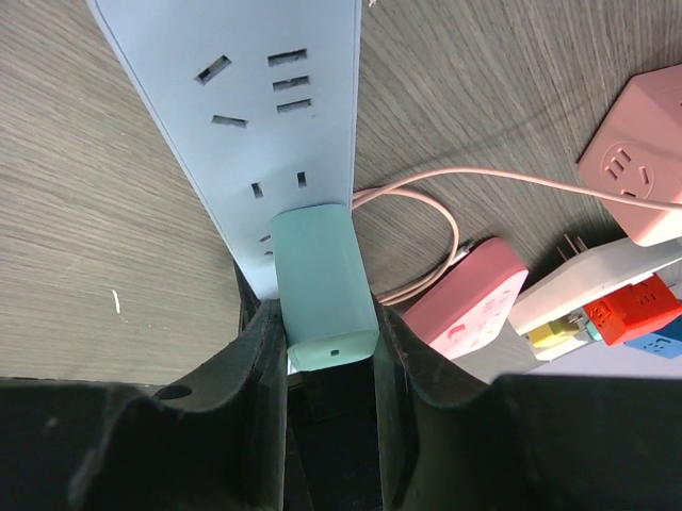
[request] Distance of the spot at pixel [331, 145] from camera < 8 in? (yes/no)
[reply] Yes.
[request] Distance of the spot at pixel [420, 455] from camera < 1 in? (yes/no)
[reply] No.
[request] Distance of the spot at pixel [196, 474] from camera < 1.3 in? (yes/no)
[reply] No.
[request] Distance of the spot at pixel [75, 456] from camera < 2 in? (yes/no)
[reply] Yes.
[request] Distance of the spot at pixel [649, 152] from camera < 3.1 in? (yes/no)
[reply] No.
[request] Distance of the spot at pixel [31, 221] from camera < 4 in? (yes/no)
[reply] No.
